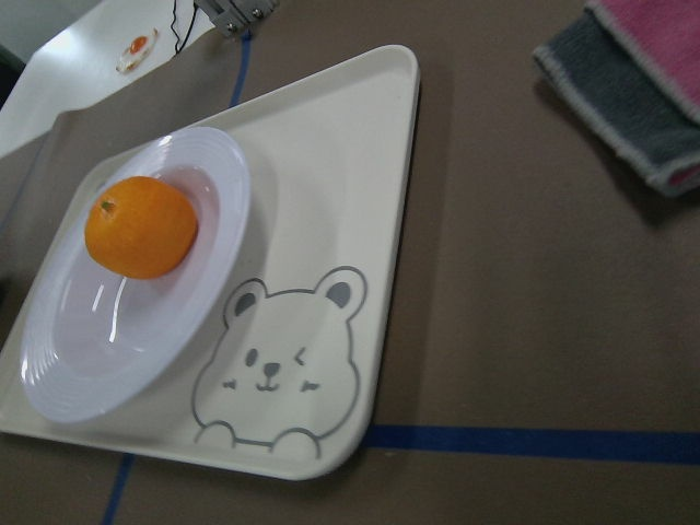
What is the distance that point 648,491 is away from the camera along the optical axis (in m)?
0.164

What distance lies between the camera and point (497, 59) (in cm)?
28.4

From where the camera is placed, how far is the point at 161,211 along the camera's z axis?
0.315 m

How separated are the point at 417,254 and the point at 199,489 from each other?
166 millimetres

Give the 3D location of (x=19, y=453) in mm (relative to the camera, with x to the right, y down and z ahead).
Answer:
(-237, 138, 359)

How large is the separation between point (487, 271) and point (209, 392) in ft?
0.550

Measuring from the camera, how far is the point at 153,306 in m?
0.339

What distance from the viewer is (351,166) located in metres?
0.308

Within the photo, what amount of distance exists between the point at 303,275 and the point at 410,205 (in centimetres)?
7.2

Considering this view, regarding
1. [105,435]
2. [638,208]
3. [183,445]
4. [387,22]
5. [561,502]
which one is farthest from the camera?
[387,22]

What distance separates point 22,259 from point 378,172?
1.283ft

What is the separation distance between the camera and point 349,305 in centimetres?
26.1

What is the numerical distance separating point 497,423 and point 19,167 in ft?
2.130

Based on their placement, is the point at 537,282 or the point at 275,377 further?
the point at 275,377

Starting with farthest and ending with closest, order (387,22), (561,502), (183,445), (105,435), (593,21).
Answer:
(387,22), (105,435), (183,445), (593,21), (561,502)

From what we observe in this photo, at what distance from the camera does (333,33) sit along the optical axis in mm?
384

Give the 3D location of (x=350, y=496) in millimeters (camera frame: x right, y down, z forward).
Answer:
(0, 102, 218)

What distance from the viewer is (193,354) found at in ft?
1.003

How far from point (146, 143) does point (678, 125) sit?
16.07 inches

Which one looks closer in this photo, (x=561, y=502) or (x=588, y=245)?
(x=561, y=502)

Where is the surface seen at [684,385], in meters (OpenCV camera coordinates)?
(0.114, 0.042, 0.171)

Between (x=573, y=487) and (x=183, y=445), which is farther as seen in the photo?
(x=183, y=445)

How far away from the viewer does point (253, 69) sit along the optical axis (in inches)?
16.59
